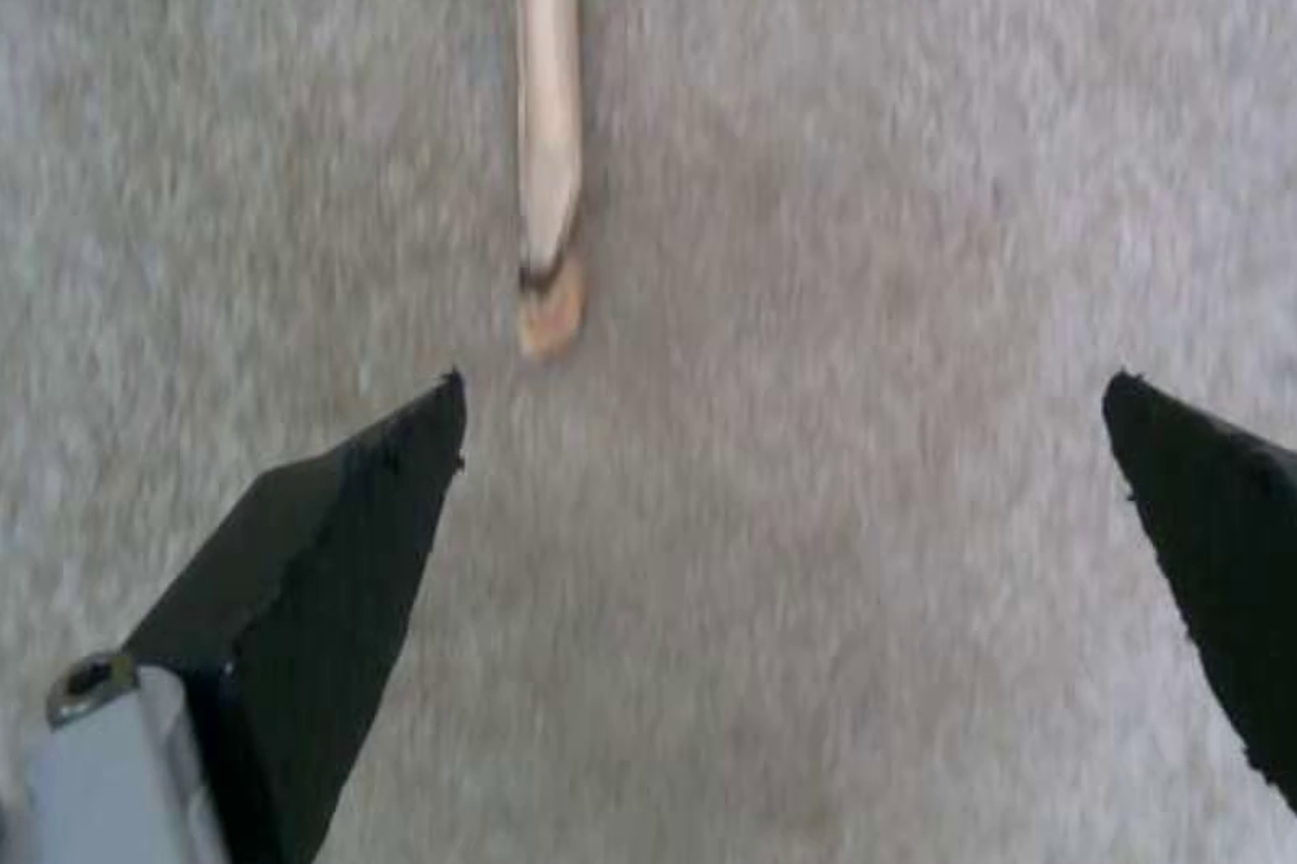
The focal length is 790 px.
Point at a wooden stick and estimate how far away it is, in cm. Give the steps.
Position in the image: (548, 70)
Edge pixels: (517, 92), (580, 91)
Apparent size = sqrt((580 - 517)^2 + (92 - 91)^2) = 63 px
True size: about 1.7 cm
Distance = focal length * true size / apparent size = 790 * 1.7 / 63 = 21.3 cm
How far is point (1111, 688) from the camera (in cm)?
23.2
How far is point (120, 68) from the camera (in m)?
0.223
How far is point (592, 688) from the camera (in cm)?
23.5
